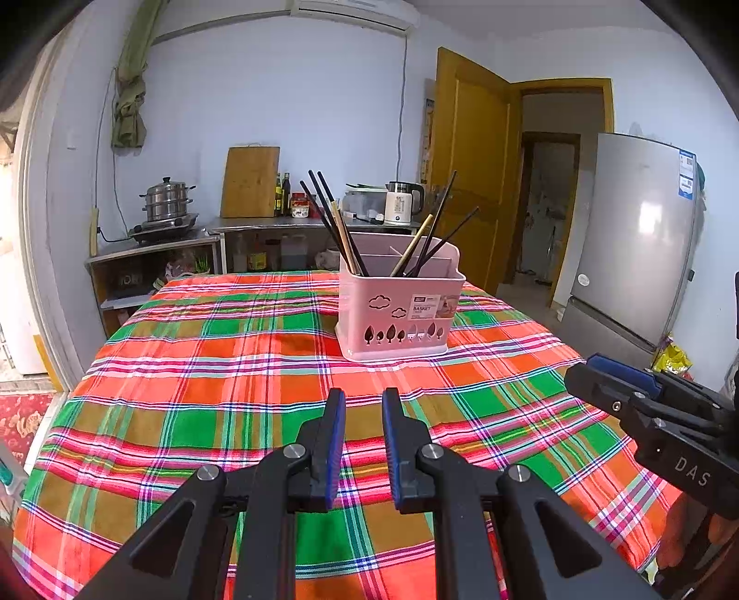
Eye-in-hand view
Query: 0.41 m: is pixel x=382, y=388 farther than that from the camera? (yes/no)
Result: no
Query: How far is pixel x=305, y=86 from me, looking through this camera (m)? Just the number.
Result: 1.28
Query: Let me know the depth of pixel x=485, y=529. In m, please. Just the number.
Result: 0.05
Query: What depth does the camera see pixel x=262, y=143 at (m)? Just the number.
Result: 1.38
Query: Estimate how far from the lens pixel x=307, y=219 is. In m, please. Just the number.
Result: 1.46
Query: How far away does pixel x=282, y=165 sit from the point where this was shot (m)? Just the number.
Result: 1.49
